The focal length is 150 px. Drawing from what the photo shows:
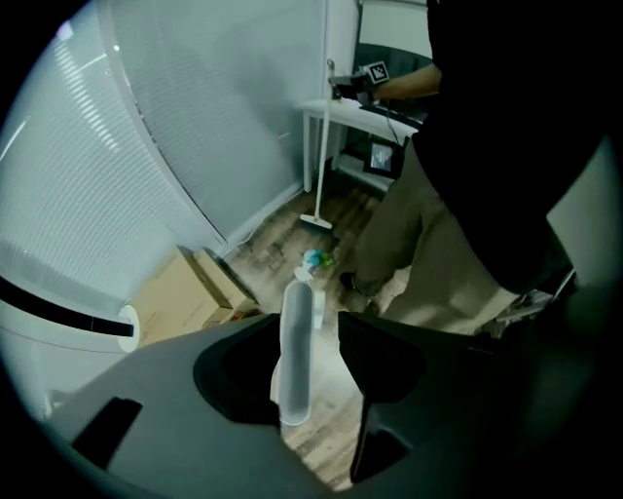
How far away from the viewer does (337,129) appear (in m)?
1.19

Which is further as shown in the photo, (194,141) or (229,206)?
(229,206)

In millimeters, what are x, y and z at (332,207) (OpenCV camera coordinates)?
(200, -345, 1237)

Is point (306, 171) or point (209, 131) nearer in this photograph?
point (209, 131)

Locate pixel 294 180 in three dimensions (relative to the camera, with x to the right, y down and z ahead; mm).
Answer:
(-133, -594, 1248)

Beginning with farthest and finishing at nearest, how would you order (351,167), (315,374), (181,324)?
(351,167) → (315,374) → (181,324)

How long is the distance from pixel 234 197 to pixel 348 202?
0.94 meters

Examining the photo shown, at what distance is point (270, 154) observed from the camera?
86.3cm

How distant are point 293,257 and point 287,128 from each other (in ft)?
2.94

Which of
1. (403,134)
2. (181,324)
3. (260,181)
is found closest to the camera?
(181,324)

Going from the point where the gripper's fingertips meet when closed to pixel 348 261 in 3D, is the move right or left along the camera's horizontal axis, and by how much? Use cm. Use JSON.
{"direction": "right", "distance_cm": 27.1}

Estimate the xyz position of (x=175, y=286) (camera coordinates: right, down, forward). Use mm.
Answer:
(-608, 179, 520)

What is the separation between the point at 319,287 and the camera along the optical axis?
36.61 inches

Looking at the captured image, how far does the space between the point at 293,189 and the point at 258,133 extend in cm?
61.2

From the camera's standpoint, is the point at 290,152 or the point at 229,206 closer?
the point at 229,206

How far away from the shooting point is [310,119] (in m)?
0.77

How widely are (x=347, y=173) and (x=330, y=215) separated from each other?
646 mm

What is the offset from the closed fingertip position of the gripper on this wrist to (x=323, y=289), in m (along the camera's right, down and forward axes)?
(0.085, 0.226, 0.813)

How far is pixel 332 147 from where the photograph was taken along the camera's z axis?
1333 mm

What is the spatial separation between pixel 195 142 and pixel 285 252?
81.9 centimetres

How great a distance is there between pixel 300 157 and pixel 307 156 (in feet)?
0.44

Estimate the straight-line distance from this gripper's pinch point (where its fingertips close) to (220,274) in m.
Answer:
0.74

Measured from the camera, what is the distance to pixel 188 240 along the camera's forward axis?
694 millimetres

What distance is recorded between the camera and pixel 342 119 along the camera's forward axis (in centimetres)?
63.7

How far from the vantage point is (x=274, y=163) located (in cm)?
93.5

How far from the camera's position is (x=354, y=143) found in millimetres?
1575

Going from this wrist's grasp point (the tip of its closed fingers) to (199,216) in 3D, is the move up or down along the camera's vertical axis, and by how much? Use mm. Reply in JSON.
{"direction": "up", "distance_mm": 216}
